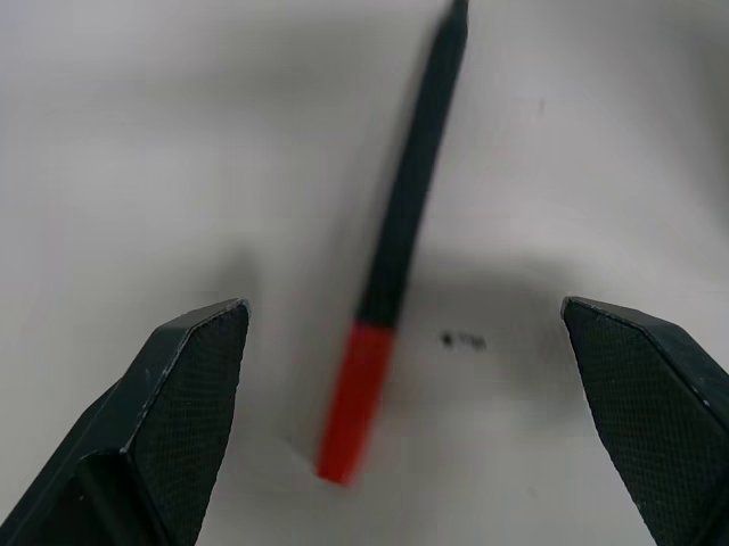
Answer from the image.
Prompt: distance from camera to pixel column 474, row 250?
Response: 10.3 cm

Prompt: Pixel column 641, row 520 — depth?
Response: 8.1 cm

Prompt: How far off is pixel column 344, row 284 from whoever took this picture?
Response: 10.3 cm

